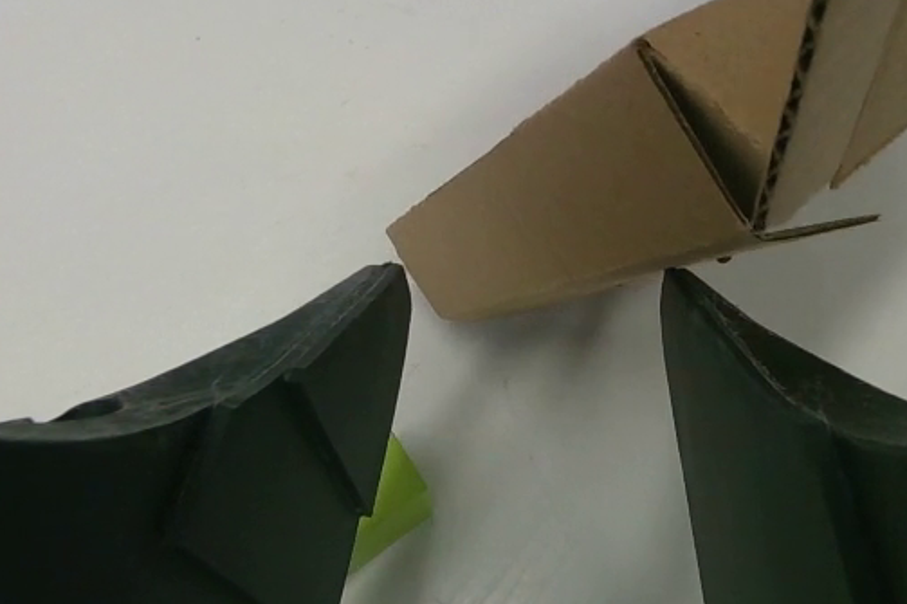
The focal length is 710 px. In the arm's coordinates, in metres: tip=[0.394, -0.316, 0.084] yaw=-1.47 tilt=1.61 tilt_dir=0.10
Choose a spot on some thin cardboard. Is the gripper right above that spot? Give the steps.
Thin cardboard: at (687, 197)
Going straight down, the gripper lands at: (532, 276)
Gap right in the picture ≈ 0.023 m
Gap up in the picture ≈ -0.016 m, after correcting for the viewing angle (in raw pixels, the point is above the landing spot)
Picture right, in the arm's axes = (cos(yaw), sin(yaw)) = (cos(-1.47), sin(-1.47)) = (0.101, -0.995)
Picture up, in the arm's axes = (-sin(yaw), cos(yaw)) = (0.995, 0.101)
Move = gap right · picture right + gap up · picture up = 0.023 · (0.101, -0.995) + (-0.016) · (0.995, 0.101) = (-0.014, -0.025) m
Target = tip + move = (0.394, -0.316) + (-0.014, -0.025) = (0.380, -0.341) m
Length of the move = √((-0.014)² + (-0.025)²) = 0.029 m
Lined up (within 0.02 m)? 0.029 ≥ 0.02, so no
